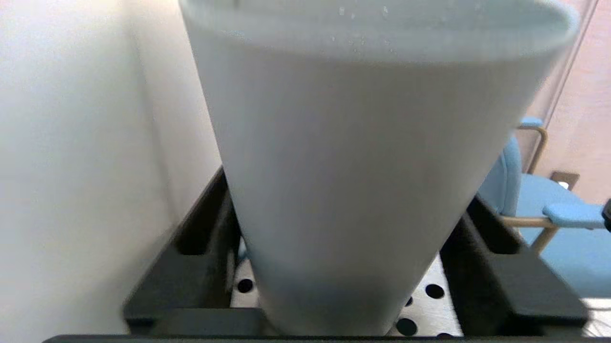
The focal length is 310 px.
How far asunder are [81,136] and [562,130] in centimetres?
143.1

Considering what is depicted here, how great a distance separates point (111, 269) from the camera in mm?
93

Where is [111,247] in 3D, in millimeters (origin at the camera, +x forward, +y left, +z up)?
(91, 57, -21)

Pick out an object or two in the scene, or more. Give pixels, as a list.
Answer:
- cup [372, 166]

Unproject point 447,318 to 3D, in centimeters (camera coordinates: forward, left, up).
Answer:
(14.3, -6.6, -6.7)

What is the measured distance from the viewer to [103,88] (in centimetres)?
8.0

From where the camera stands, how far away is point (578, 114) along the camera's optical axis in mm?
1084

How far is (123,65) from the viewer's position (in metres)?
0.08

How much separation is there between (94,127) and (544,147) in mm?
1376

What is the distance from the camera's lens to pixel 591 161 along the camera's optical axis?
115.6 cm

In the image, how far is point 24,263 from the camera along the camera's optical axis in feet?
0.25

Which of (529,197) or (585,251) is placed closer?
(585,251)

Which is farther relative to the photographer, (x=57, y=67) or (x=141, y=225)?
(x=141, y=225)

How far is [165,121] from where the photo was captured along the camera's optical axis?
102 millimetres

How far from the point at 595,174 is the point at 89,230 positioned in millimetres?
1594

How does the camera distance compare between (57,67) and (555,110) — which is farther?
(555,110)

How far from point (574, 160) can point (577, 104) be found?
221 mm

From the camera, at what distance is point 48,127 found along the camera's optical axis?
0.07 meters
